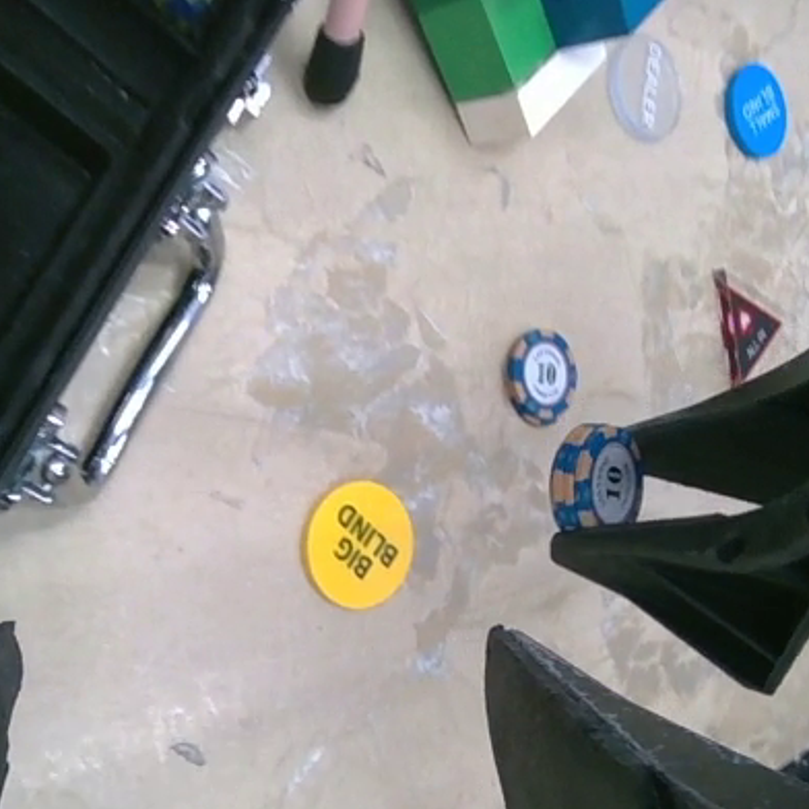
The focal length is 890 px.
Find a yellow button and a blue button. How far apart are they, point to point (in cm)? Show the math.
Yellow button: at (360, 523), depth ~ 34.7 cm
Blue button: at (756, 93), depth ~ 47.8 cm
Gap in the image plane ~ 32.2 cm
Depth gap = 47.8 - 34.7 = 13.1 cm
Straight-line distance = sqrt(gap in the image plane**2 + depth gap**2) = sqrt(32.2**2 + 13.1**2) = 34.8 cm
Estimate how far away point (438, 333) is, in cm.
37.2
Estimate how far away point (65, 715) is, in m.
0.292
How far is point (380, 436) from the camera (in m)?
0.357
